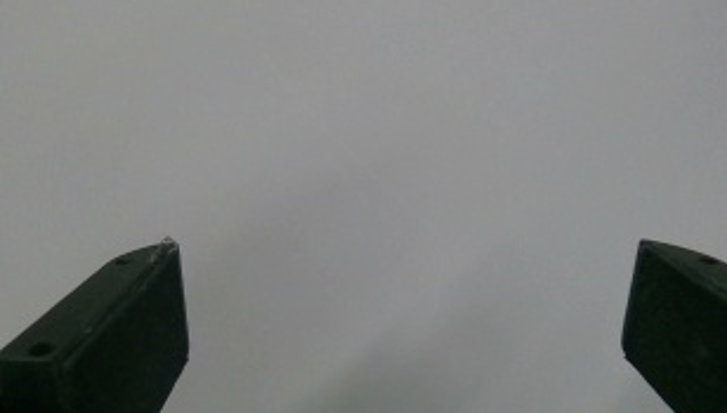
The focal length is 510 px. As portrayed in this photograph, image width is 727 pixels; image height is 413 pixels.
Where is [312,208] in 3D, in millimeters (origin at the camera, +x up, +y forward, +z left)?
(-1, 184, 18)

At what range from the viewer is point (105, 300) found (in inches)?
2.87

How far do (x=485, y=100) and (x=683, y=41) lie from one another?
0.09m

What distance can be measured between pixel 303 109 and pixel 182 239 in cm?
7.5

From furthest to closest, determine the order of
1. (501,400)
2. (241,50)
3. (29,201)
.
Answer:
(241,50) → (29,201) → (501,400)

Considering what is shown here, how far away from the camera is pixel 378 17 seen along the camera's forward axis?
253 mm

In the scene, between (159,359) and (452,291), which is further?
(452,291)

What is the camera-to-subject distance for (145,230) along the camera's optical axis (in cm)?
18.4

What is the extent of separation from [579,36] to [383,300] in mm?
154

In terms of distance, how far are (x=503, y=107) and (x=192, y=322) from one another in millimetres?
142

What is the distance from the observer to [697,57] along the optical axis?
0.706ft

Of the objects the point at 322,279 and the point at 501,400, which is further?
the point at 322,279

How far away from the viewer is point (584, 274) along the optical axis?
15.8 centimetres

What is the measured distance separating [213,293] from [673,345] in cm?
12.9

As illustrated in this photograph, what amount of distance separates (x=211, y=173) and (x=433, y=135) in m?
0.09

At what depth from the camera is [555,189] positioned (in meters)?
0.18

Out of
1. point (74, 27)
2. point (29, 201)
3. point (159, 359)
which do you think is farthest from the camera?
point (74, 27)

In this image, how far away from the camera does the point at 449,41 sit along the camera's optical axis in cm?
23.7

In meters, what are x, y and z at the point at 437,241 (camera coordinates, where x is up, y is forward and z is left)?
(-0.012, 0.170, -0.025)

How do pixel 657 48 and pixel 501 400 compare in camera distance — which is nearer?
pixel 501 400

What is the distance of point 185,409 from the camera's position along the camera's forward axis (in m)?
0.14

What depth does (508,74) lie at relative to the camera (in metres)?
0.22

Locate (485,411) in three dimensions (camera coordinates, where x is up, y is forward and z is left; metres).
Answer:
(-0.055, 0.135, -0.033)
